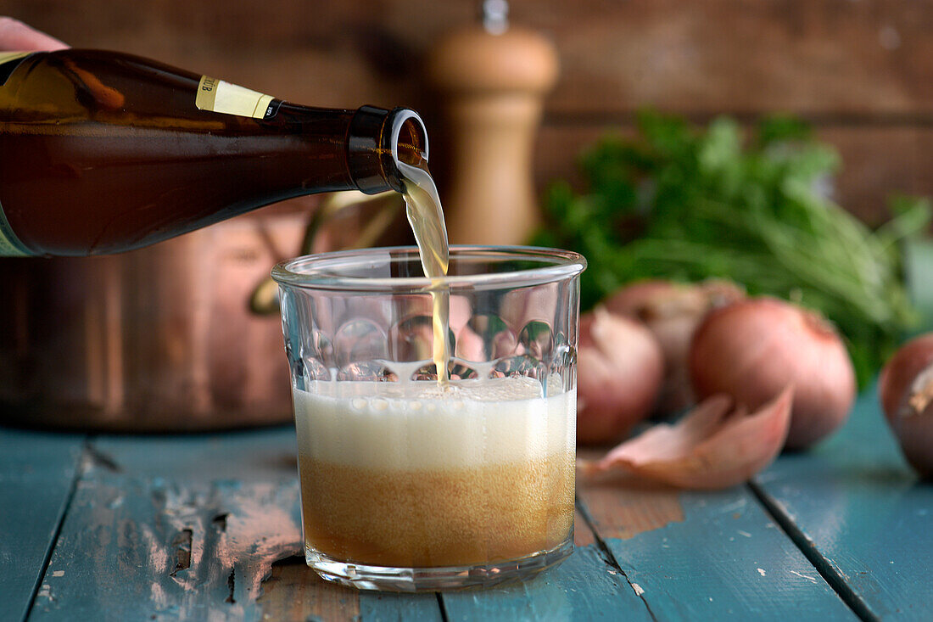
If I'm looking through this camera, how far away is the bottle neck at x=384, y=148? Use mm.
Around 411 mm.
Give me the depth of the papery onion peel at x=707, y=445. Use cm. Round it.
Close to 49 cm.
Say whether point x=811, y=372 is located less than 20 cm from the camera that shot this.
no
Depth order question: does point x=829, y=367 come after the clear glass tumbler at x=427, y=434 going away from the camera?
yes
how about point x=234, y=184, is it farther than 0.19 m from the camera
yes
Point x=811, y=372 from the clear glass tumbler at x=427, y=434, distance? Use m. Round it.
Around 0.20 m.
